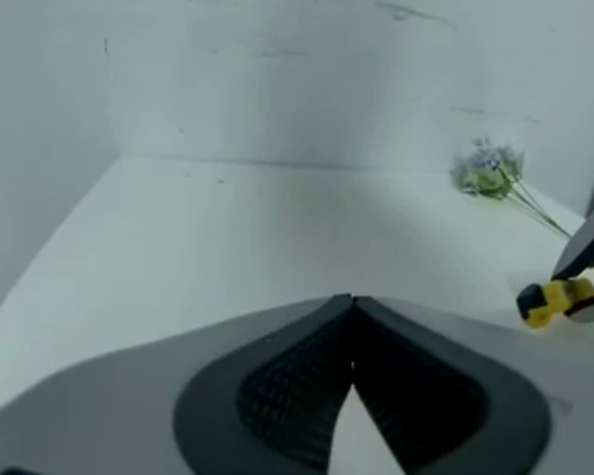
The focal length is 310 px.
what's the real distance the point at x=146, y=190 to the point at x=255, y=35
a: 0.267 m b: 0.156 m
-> a
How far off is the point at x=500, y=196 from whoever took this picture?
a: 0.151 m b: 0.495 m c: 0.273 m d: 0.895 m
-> b
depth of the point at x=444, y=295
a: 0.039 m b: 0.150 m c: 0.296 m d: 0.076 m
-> c
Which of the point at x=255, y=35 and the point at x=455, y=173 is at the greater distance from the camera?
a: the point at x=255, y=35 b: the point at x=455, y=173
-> b
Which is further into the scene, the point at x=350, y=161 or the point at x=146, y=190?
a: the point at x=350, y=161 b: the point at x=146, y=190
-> a
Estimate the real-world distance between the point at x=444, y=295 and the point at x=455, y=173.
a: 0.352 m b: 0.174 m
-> a
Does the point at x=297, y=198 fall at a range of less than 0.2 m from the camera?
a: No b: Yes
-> a
